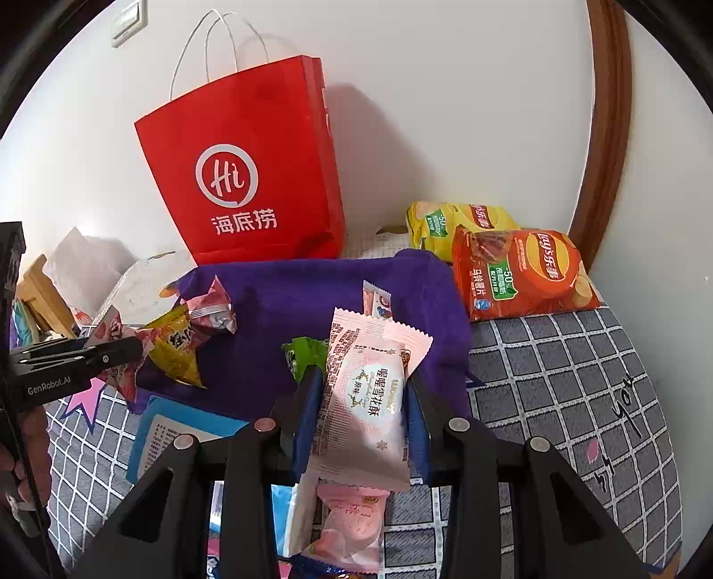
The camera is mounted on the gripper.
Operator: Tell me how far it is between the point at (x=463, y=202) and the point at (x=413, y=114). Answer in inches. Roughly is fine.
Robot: 7
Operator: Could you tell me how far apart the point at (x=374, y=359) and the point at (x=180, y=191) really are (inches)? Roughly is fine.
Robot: 13
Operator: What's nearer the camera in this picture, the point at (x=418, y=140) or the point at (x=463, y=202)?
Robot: point at (x=418, y=140)
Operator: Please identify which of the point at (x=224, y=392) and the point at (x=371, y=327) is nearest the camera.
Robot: point at (x=371, y=327)
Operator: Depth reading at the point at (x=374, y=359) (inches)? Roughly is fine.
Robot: 4
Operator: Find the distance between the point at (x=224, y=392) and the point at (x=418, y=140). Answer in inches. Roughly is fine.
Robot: 16
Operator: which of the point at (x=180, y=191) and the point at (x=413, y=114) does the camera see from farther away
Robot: point at (x=413, y=114)
